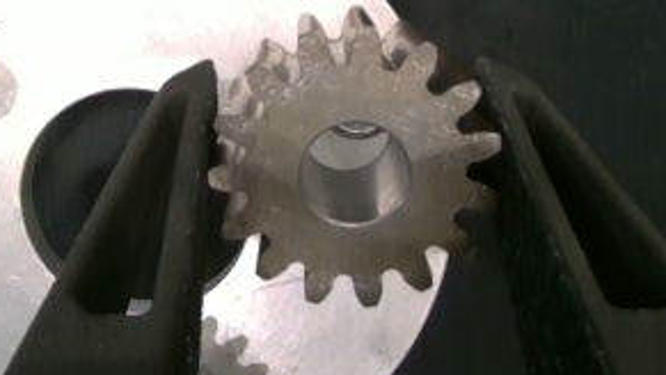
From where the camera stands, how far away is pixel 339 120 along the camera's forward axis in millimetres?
99

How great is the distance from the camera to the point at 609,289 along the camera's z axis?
0.297ft

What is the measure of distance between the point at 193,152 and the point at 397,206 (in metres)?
0.029

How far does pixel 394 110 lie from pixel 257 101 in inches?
0.72

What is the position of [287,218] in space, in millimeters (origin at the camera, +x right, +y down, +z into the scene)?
(-7, 4, 104)

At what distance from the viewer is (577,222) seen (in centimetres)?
9.5

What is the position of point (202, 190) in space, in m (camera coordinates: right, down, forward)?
(-0.016, 0.000, 0.092)

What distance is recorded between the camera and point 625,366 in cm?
7.4

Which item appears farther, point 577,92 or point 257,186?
point 577,92

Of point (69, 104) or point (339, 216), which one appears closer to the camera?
point (339, 216)

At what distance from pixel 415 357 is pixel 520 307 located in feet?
0.278

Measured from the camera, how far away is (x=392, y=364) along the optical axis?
6.82 inches

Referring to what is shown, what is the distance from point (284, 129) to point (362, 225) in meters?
0.018

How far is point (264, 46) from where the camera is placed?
0.104 metres

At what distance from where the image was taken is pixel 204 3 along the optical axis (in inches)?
5.95

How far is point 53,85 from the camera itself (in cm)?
15.5

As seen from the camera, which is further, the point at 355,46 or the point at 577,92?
the point at 577,92

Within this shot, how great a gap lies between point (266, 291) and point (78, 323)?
95 millimetres

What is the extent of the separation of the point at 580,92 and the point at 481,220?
3.5cm

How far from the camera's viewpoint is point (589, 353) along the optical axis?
7.8 cm

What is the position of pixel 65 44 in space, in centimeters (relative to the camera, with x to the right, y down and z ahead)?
(-5.7, -3.0, 15.2)
